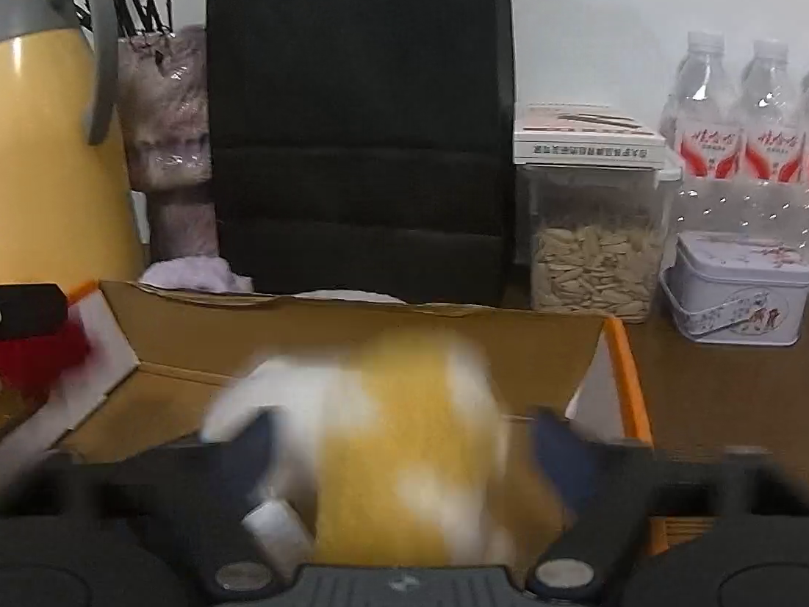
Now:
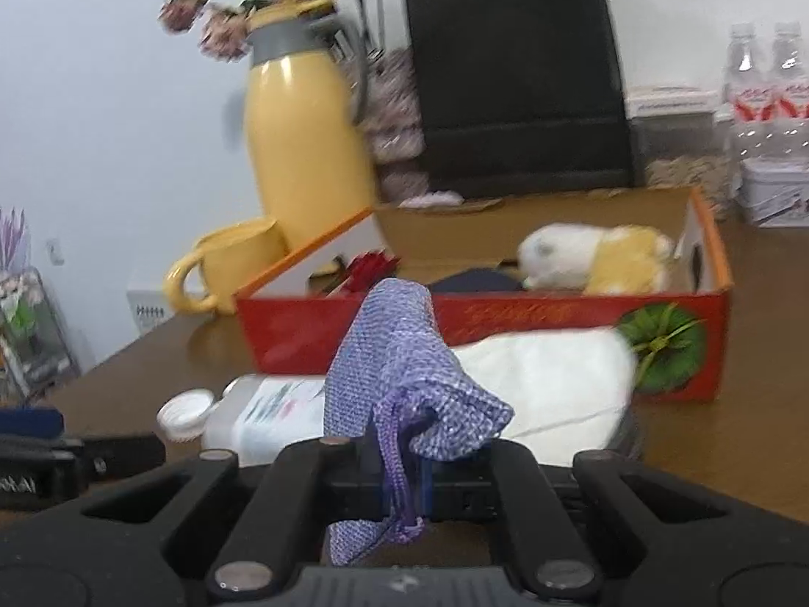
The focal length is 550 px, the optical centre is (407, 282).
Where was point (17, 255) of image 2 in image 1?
out of view
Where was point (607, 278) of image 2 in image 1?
hidden
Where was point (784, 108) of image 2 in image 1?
[751, 164]
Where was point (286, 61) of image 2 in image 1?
[18, 43]
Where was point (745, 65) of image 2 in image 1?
[700, 92]
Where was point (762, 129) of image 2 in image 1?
[711, 189]
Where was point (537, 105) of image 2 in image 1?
[375, 124]
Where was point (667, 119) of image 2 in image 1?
[579, 171]
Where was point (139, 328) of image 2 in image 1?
out of view
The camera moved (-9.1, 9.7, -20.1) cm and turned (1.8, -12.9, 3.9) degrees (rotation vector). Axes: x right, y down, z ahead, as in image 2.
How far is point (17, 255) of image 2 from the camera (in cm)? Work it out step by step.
Match in image 1: out of view, so can't triangulate
Depth ≈ 162.5 cm
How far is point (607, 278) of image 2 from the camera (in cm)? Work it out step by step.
Match in image 1: hidden, so can't triangulate
Depth ≈ 35.0 cm
